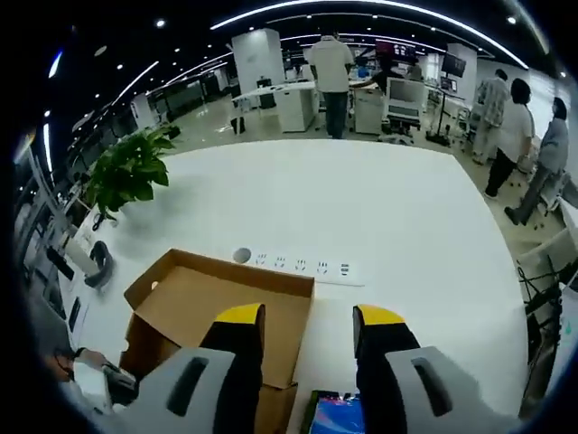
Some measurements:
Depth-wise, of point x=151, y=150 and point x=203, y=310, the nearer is point x=203, y=310.
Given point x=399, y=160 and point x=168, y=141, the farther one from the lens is point x=399, y=160.
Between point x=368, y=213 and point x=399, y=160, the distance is 32.1 centimetres.
